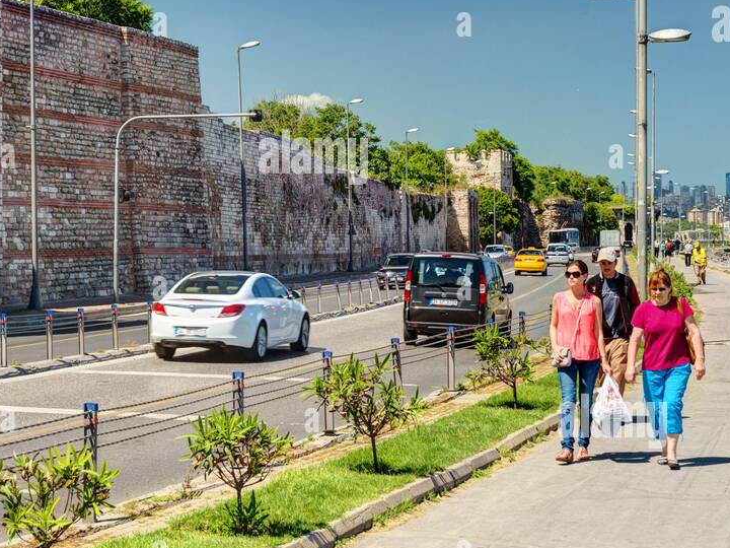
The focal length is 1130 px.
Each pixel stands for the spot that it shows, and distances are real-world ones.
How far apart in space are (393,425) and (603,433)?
2.84 metres

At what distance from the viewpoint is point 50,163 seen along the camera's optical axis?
133ft

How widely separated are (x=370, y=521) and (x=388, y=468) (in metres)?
1.73

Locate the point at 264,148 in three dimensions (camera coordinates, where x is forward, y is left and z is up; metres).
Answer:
(63.37, 5.69, 7.06)

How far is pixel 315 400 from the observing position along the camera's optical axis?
51.3 ft

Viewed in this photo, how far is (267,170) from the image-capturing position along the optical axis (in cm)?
6395

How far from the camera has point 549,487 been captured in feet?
32.6

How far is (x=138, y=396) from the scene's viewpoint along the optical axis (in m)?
15.9

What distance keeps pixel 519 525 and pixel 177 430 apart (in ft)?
18.8

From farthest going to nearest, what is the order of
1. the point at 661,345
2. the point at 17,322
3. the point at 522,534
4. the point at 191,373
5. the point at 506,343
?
the point at 17,322 → the point at 191,373 → the point at 506,343 → the point at 661,345 → the point at 522,534

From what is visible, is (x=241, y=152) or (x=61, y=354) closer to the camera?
(x=61, y=354)

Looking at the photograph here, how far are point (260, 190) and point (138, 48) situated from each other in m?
18.0

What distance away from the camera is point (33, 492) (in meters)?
6.99

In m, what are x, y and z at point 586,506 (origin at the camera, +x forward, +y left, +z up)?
(9.11, -1.73, -1.82)

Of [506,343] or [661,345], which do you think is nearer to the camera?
[661,345]

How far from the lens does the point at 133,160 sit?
4619cm

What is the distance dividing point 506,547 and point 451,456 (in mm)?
3102

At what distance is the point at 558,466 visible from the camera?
35.8 ft

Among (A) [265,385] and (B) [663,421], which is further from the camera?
(A) [265,385]

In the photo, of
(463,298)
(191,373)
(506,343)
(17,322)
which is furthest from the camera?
(17,322)

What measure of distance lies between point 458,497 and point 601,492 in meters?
1.19

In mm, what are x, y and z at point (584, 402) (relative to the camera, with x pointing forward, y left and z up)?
(11294, -2144, -1249)

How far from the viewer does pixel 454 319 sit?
2390 centimetres
